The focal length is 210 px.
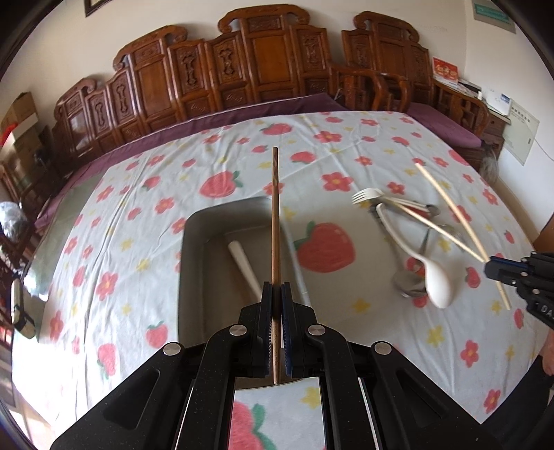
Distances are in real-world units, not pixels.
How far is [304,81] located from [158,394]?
52.75 inches

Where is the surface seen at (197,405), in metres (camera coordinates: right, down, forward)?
(-0.022, 0.047, 0.042)

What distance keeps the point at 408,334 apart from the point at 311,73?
129.6 cm

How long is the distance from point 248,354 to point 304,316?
3.0 cm

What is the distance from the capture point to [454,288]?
0.626ft

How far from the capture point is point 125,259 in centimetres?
29.3

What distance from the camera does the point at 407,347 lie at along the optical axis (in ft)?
0.58

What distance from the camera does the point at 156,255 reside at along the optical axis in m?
0.29

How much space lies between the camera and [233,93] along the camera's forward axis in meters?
1.00

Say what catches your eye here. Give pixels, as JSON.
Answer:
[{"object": "dark wooden chopstick", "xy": [275, 215]}]

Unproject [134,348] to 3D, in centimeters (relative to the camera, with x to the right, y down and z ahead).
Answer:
(-18.4, 14.6, 20.0)

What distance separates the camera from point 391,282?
0.746ft

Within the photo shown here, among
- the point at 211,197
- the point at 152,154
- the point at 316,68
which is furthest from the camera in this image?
the point at 316,68

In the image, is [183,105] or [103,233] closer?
[103,233]

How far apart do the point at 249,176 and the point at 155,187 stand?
0.728 feet

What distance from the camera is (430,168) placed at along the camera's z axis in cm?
36.3

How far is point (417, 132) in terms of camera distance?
1.573 feet

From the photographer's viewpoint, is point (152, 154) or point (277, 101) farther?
point (277, 101)
